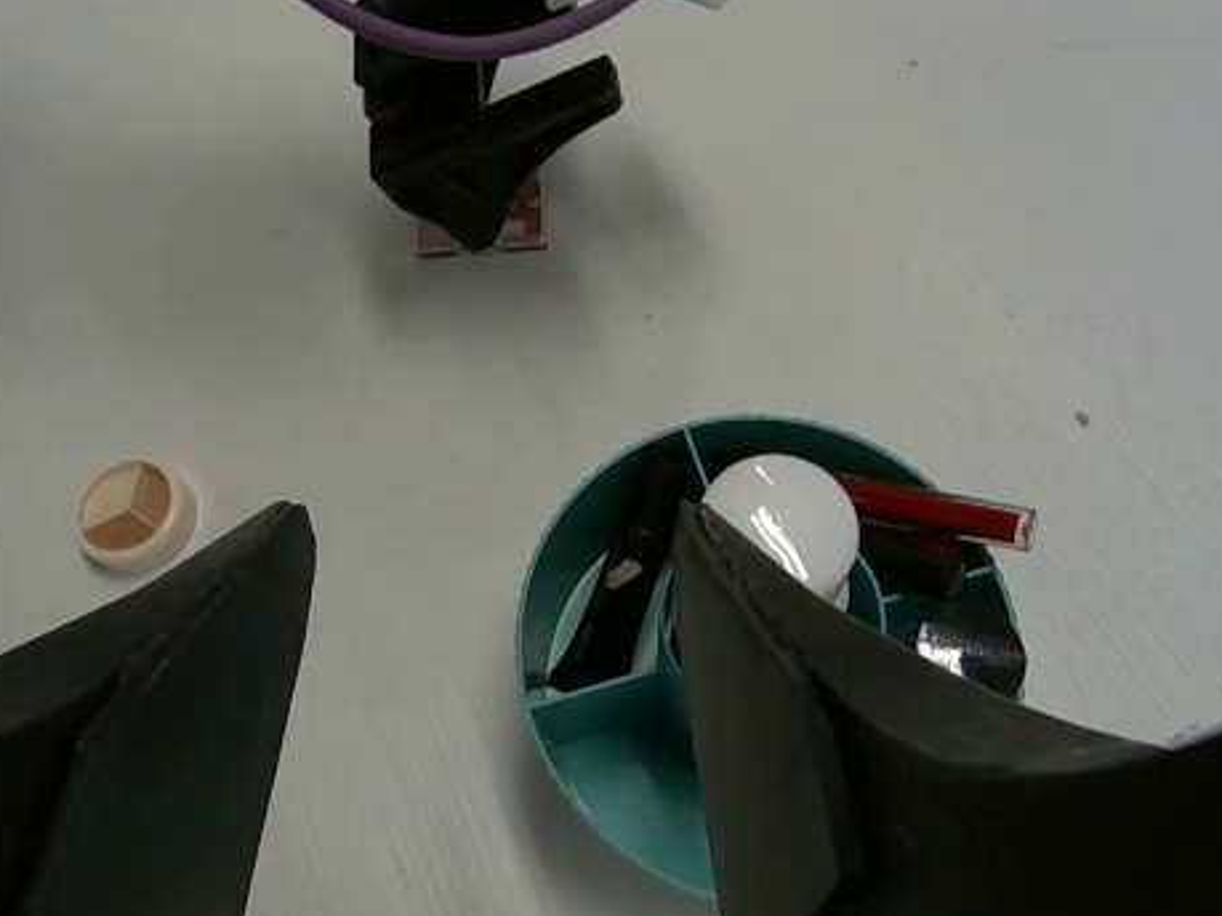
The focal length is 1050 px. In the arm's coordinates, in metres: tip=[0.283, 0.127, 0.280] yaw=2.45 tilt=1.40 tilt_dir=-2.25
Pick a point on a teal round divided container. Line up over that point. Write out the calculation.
Teal round divided container: at (608, 738)
Going straight down, the gripper lands at: (568, 785)
Gap right in the picture: about 0.012 m
Gap up in the picture: about 0.020 m
Picture right, in the arm's axes = (cos(yaw), sin(yaw)) = (cos(2.45), sin(2.45)) = (-0.770, 0.638)
Picture up, in the arm's axes = (-sin(yaw), cos(yaw)) = (-0.638, -0.770)
Move = gap right * picture right + gap up * picture up = 0.012 * (-0.770, 0.638) + 0.020 * (-0.638, -0.770) = (-0.022, -0.008) m
New position = tip + move = (0.283, 0.127) + (-0.022, -0.008) = (0.261, 0.119) m
Distance to move = sqrt((-0.022)^2 + (-0.008)^2) = 0.023 m
Lined up to begin with (within 0.02 m)? 0.023 >= 0.02, so no
